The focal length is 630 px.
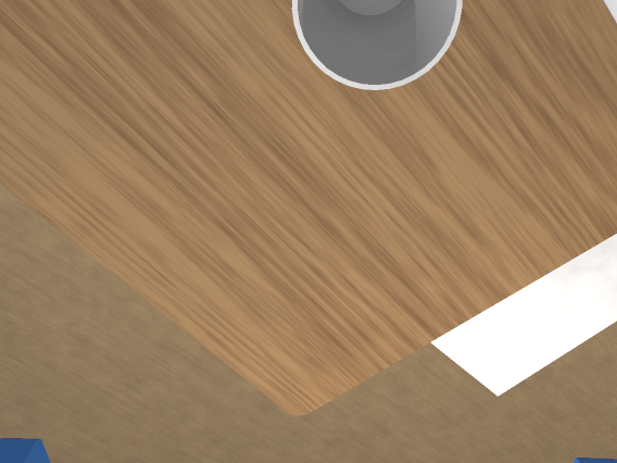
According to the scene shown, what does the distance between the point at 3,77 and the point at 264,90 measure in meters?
0.193

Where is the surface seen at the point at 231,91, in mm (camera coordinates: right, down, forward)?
(-57, -104, 478)

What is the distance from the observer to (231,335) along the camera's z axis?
1.983 feet

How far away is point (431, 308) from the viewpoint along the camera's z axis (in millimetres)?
575

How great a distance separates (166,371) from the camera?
184.6 cm

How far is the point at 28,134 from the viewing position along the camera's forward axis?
506 millimetres

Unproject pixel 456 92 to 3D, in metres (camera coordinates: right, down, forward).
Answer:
(0.110, -0.103, 0.468)

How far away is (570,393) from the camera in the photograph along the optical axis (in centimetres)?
181.5

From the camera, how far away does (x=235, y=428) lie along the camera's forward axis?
6.437 feet

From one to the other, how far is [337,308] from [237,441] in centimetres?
155.1

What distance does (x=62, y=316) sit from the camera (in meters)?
1.757

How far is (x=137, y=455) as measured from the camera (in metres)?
2.052

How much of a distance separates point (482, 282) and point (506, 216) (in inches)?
2.69

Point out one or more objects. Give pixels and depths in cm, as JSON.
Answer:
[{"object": "cup", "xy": [376, 27], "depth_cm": 42.0}]
